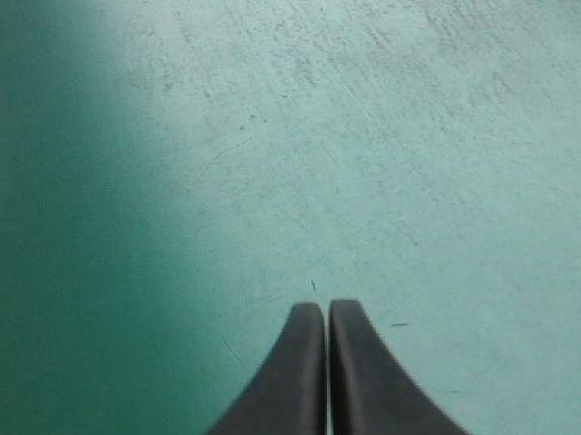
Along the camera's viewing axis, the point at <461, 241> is 32.9 cm out.
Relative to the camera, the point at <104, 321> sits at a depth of 32.4 cm.
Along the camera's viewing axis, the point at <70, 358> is 31.2 cm out.
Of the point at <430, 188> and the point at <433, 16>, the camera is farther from the point at <433, 16>.
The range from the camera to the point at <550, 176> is 35.1 cm.
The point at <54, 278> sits 34.5 cm from the camera.
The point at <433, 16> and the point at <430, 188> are 19.0 cm apart.
